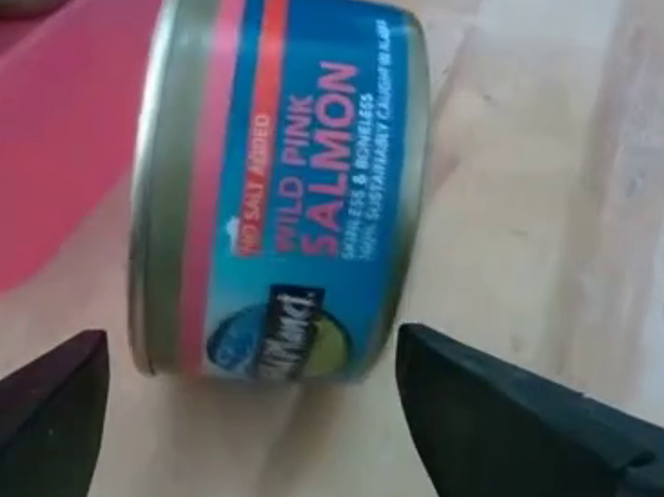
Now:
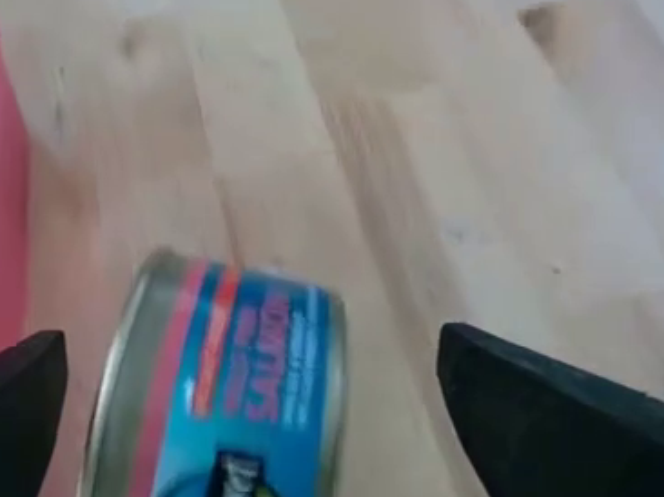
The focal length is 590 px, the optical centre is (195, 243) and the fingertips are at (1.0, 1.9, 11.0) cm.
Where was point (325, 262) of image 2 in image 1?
[534, 118]
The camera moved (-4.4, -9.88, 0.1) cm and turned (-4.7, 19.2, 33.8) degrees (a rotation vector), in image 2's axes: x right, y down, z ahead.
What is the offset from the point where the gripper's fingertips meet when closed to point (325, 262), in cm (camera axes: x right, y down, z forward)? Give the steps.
In image 1: (534, 118)
Lens distortion: small
Corrected for the turn = (534, 118) rotated by (4.7, -19.2, -33.8) degrees = (196, -20)
Shift in y = -20 - 262 = -282 px
Pixels from centre = -20 - 243 = -263 px
Depth = (focal length * move down - pixels from centre * move ahead) / shift = (590 * (-9.88) - (-263) * 0.1) / (-282) = (-5829.2 - (-26.3)) / (-282) = -5802.9 / (-282) = 20.6 cm
Right of the camera = (x - centre x) * depth / focal length = (325 - 195) * 20.6 / 590 = 4.5 cm
Down from the camera = (y - centre y) * depth / focal length = (262 - 243) * 20.6 / 590 = 0.7 cm
Offset = (right, down, depth) - fingertips = (4.5, 0.7, 20.6) - (1.0, 1.9, 11.0) = (3.5, -1.2, 9.6) cm
Between the fingers? no
